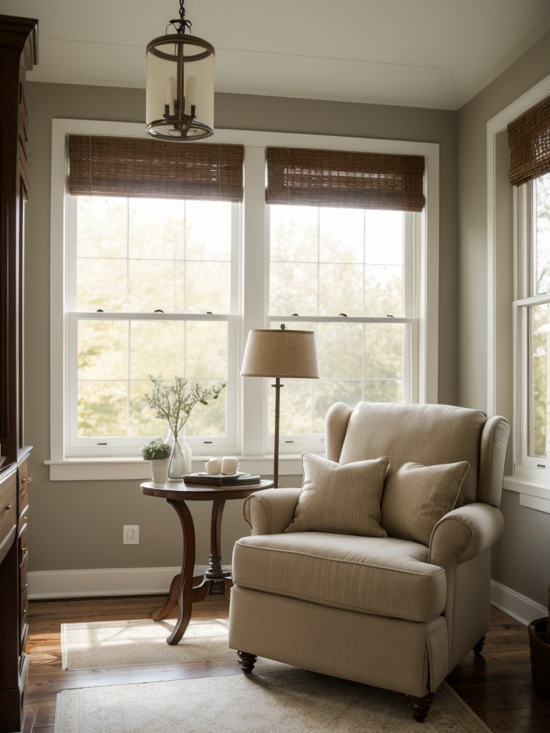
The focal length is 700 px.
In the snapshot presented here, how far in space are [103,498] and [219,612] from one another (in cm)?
88

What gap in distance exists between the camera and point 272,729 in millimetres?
2318

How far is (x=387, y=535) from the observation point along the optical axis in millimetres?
2885

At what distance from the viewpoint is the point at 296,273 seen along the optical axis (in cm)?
408

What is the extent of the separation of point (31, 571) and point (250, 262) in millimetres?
2047

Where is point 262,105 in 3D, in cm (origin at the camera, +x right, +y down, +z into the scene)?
(-7, -148, 399)

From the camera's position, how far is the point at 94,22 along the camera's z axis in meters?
3.21

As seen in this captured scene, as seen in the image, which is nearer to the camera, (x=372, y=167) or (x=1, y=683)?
(x=1, y=683)

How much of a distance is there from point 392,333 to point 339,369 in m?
0.40

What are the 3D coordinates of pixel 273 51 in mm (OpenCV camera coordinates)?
(-5, -1569, 3504)

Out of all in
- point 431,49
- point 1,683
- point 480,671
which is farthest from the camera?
point 431,49

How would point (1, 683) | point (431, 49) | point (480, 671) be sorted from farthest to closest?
point (431, 49) → point (480, 671) → point (1, 683)

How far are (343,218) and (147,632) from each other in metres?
2.48

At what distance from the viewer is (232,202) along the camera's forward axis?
3.98 metres

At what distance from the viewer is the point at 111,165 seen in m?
3.84

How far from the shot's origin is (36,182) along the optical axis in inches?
148

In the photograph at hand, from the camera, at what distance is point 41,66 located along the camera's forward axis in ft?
11.9

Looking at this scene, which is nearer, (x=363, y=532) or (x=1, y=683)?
(x=1, y=683)

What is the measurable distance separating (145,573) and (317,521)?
1.36m

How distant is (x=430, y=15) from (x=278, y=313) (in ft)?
5.60

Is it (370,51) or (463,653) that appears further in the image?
(370,51)

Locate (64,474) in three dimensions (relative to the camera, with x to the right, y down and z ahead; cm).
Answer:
(-112, 58, 376)

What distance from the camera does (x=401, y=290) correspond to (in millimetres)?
4203
